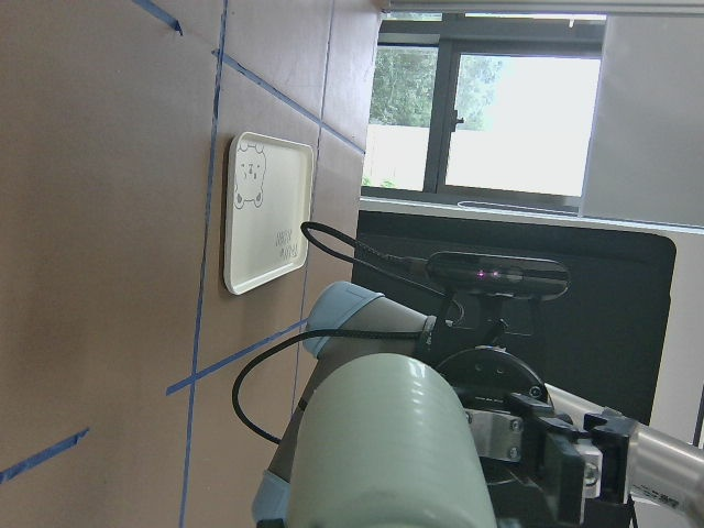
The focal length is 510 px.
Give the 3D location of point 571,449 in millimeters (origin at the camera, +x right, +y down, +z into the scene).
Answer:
(89, 74, 208)

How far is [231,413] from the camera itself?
760mm

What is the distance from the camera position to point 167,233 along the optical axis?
54.6cm

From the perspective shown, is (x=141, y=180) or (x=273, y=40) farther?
(x=273, y=40)

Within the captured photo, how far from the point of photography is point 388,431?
14.7cm

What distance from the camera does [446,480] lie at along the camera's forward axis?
13.1 cm

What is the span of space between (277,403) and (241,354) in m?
0.210

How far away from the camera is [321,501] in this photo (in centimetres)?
13.4

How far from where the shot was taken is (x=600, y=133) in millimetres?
2222

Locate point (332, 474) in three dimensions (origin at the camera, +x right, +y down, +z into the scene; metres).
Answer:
(-0.005, 0.057, 0.140)

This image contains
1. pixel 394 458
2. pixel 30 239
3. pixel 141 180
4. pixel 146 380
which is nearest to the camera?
pixel 394 458

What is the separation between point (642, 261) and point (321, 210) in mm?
1465

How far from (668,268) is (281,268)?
5.507 ft

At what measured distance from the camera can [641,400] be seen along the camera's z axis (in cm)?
194.3

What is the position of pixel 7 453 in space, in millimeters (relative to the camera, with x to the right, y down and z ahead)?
(-259, 140, 381)

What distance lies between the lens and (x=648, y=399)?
76.27 inches

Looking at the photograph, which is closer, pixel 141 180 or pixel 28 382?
pixel 28 382

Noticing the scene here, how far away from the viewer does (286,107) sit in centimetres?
81.2

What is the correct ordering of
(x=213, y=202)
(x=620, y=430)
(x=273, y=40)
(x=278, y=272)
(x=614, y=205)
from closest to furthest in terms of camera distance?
1. (x=620, y=430)
2. (x=213, y=202)
3. (x=273, y=40)
4. (x=278, y=272)
5. (x=614, y=205)

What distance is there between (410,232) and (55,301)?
1.788 m

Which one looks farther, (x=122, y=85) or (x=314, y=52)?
(x=314, y=52)

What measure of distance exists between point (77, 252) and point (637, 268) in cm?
200.8

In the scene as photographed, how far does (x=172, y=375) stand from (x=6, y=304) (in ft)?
0.823
